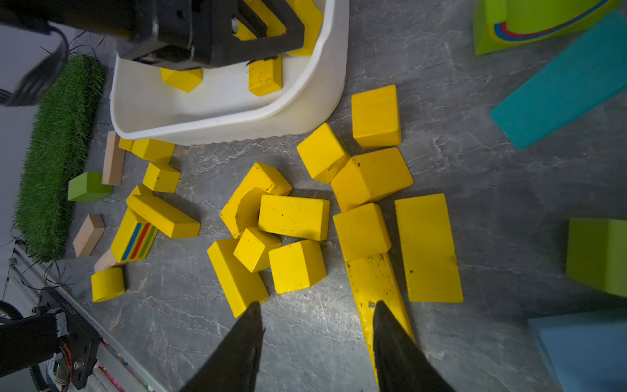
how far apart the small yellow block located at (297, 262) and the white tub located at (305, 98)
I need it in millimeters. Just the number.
104
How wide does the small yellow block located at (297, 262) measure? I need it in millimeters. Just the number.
40
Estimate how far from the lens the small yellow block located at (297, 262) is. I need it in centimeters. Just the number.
15.7
